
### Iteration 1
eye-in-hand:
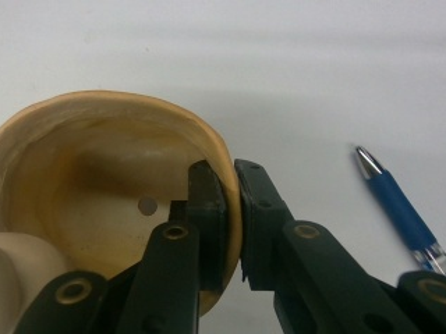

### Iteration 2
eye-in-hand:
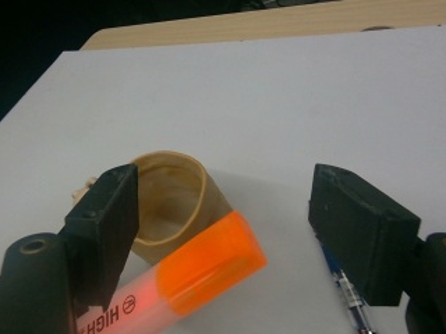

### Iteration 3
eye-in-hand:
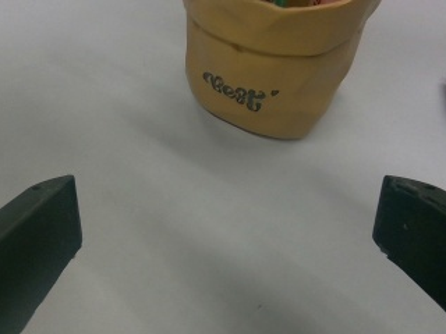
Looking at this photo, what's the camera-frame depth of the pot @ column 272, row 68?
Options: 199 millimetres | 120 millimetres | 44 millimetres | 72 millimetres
120 millimetres
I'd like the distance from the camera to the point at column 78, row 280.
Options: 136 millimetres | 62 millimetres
136 millimetres
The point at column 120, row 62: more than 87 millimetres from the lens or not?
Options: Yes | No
Yes
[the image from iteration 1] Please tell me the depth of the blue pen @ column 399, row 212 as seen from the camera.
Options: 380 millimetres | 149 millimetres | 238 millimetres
149 millimetres
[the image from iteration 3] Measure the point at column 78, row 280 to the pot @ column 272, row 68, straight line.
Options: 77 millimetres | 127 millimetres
127 millimetres
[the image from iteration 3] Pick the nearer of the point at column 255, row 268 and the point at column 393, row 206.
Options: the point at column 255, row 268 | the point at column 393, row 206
the point at column 393, row 206
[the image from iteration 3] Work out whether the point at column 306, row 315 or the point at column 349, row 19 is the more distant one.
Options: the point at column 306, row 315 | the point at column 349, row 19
the point at column 306, row 315
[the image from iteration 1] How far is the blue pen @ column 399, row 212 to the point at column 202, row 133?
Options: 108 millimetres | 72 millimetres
108 millimetres
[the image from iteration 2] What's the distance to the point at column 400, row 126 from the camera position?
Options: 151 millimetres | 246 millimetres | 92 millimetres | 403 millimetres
246 millimetres
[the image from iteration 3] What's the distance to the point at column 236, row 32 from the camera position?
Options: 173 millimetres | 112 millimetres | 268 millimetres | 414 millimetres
112 millimetres
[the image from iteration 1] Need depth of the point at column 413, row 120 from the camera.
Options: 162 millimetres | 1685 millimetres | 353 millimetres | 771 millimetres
162 millimetres
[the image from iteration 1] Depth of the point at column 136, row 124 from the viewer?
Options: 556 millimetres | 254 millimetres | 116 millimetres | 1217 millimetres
116 millimetres
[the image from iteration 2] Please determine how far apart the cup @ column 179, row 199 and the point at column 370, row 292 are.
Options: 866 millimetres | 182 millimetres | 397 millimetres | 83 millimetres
182 millimetres
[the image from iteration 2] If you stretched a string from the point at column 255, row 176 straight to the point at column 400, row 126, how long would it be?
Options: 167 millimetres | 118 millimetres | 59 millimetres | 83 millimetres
118 millimetres
